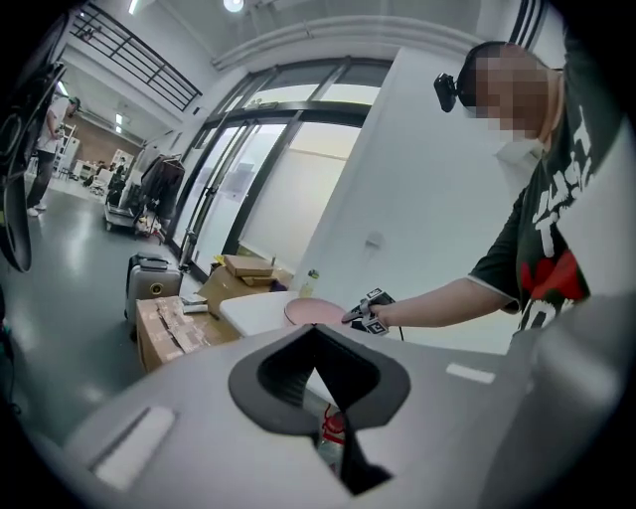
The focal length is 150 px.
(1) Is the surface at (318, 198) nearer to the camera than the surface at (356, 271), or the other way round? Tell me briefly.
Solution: Should be the surface at (356, 271).
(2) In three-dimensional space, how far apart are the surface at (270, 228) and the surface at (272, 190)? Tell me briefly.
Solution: Best guess: 0.43 m.
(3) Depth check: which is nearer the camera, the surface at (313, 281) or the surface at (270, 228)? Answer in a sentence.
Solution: That's the surface at (313, 281).
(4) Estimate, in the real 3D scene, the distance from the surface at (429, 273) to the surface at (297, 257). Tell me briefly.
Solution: Estimated: 1.03 m.
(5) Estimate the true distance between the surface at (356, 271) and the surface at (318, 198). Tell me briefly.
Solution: Close to 0.81 m.
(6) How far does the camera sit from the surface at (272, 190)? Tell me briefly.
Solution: Somewhere near 1.52 m.
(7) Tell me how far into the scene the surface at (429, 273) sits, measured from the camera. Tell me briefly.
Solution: 0.79 m.
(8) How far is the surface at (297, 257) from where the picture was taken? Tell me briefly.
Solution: About 1.35 m from the camera.
